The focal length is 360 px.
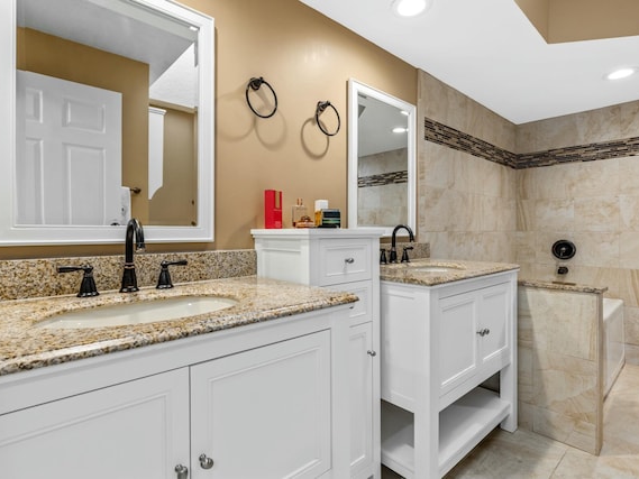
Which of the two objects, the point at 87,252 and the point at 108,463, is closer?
the point at 108,463

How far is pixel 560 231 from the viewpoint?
348cm

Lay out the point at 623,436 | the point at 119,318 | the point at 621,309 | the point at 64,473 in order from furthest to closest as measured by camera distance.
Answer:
the point at 621,309 > the point at 623,436 > the point at 119,318 > the point at 64,473

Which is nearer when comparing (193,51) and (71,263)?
(71,263)

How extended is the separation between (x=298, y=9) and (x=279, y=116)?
1.88 feet

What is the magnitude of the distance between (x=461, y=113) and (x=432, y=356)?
2.13 m

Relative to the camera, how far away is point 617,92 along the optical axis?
290 centimetres

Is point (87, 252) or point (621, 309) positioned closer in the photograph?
point (87, 252)

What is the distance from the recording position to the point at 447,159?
8.91ft

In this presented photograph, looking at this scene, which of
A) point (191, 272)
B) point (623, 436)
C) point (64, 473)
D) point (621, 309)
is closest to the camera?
point (64, 473)

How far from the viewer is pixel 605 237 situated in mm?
3236

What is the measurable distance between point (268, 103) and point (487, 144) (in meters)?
2.38

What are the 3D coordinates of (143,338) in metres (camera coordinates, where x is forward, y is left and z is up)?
(0.70, 0.35, -0.19)

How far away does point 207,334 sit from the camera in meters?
0.79

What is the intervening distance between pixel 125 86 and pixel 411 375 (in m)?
1.63

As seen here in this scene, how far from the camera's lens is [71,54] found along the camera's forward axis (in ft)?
3.81

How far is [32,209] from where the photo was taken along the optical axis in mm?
1096

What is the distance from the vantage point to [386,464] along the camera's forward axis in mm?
1682

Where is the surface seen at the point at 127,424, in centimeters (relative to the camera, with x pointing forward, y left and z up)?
(70, 38, -37)

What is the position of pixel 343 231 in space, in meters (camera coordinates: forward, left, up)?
(1.44, -0.09, 0.03)

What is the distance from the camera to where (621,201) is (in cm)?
315

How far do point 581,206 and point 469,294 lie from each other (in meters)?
2.43

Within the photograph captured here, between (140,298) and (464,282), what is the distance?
1.38 metres
